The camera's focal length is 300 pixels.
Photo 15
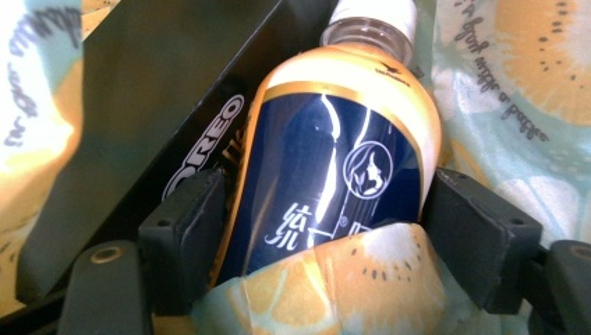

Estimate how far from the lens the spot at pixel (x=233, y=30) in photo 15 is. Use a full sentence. The spot at pixel (x=233, y=30) in photo 15 has a depth from the camera of 12 cm.
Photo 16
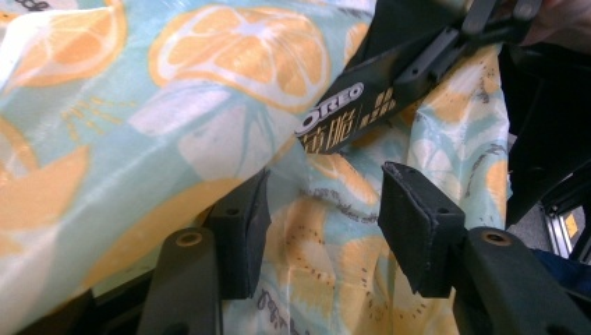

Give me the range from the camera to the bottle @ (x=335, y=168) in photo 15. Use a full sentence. Looking through the camera, the bottle @ (x=335, y=168) in photo 15 is about 9 cm away.
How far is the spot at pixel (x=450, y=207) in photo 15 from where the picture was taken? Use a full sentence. Looking through the camera, the spot at pixel (x=450, y=207) in photo 15 is about 8 cm away.
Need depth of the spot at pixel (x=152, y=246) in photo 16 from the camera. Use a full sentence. The range from the camera to the spot at pixel (x=152, y=246) in photo 16 is 6 cm.
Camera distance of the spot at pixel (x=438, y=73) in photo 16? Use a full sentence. Measured from the camera, the spot at pixel (x=438, y=73) in photo 16 is 16 cm away.
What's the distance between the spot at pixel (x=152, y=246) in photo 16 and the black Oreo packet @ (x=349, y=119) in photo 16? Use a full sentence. The distance from the spot at pixel (x=152, y=246) in photo 16 to the black Oreo packet @ (x=349, y=119) in photo 16 is 12 cm.
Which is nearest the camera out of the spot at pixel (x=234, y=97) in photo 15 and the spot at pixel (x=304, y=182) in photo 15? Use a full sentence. Looking at the spot at pixel (x=234, y=97) in photo 15 and the spot at pixel (x=304, y=182) in photo 15, what sits nearer the lens is the spot at pixel (x=304, y=182) in photo 15.
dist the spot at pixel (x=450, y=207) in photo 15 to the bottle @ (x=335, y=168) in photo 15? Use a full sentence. The direct distance between the spot at pixel (x=450, y=207) in photo 15 and the bottle @ (x=335, y=168) in photo 15 works out to 3 cm.
